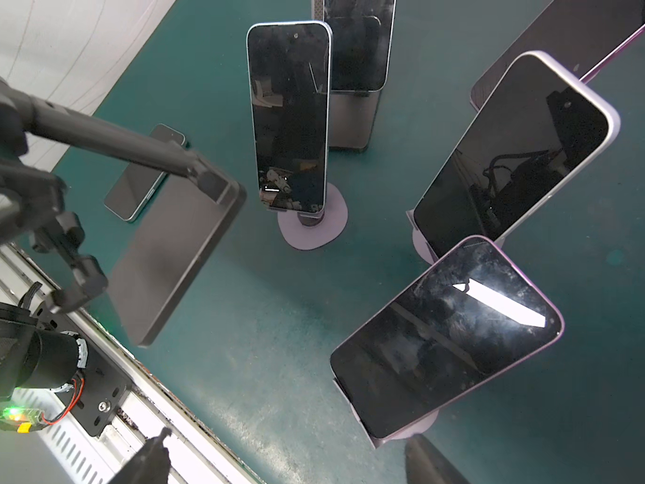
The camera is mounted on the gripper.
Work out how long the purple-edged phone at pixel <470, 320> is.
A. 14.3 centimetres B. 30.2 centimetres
A
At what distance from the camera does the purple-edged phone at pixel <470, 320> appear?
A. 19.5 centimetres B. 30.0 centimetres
A
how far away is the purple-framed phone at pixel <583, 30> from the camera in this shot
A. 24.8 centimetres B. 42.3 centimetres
A
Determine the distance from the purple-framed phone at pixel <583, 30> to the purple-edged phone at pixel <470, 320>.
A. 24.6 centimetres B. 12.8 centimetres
A
